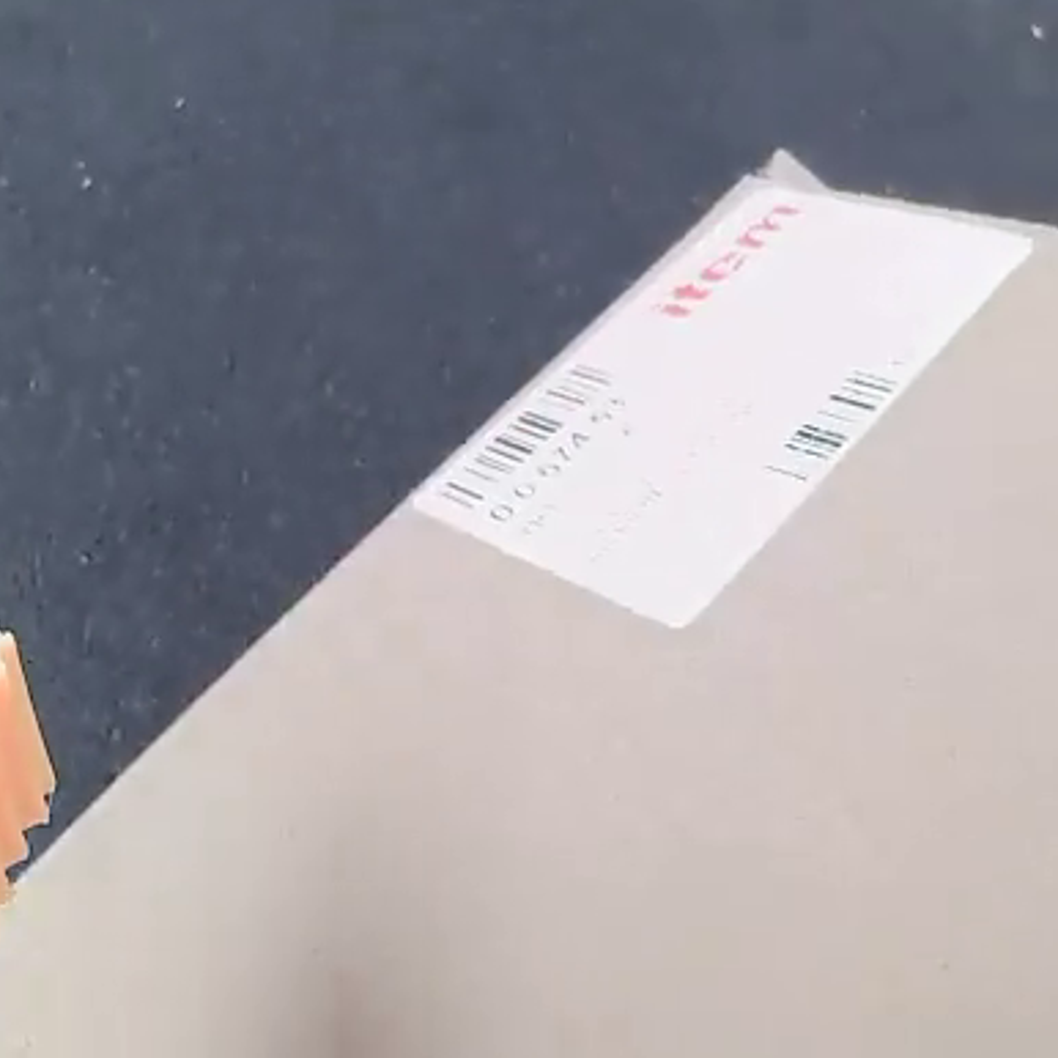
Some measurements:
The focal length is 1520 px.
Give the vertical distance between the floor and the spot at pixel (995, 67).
0.0 centimeters
